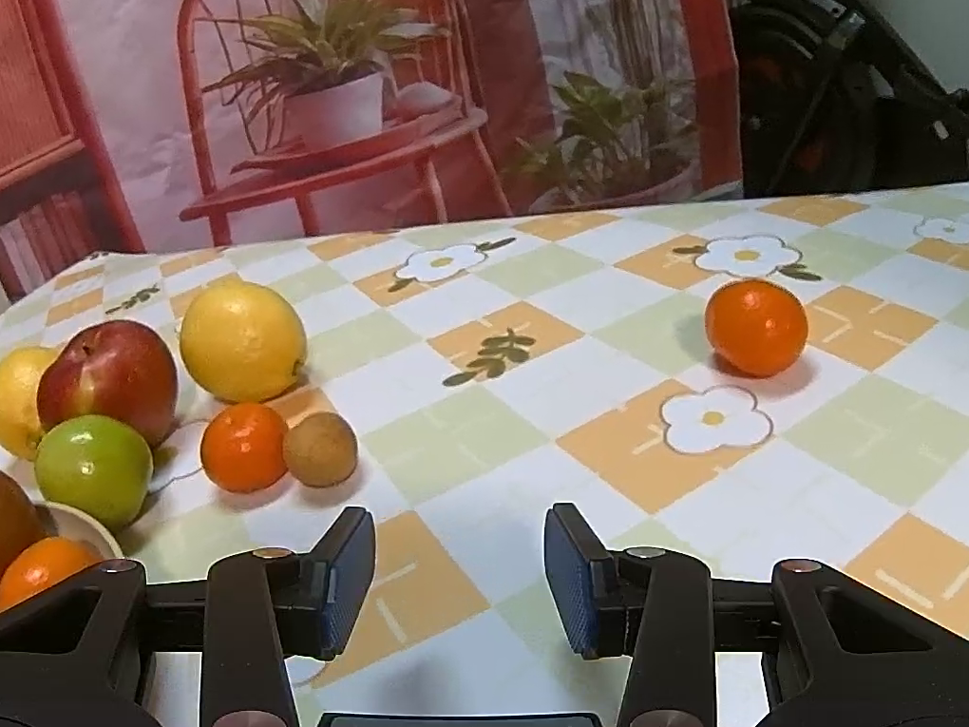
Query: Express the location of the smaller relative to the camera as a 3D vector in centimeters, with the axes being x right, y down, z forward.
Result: [-21.4, 2.2, 29.6]
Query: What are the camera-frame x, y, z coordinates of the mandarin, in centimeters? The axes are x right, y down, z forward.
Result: [-8.0, 3.5, 25.6]
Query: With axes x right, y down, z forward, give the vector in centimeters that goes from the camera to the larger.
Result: [-9.5, -0.7, 30.1]
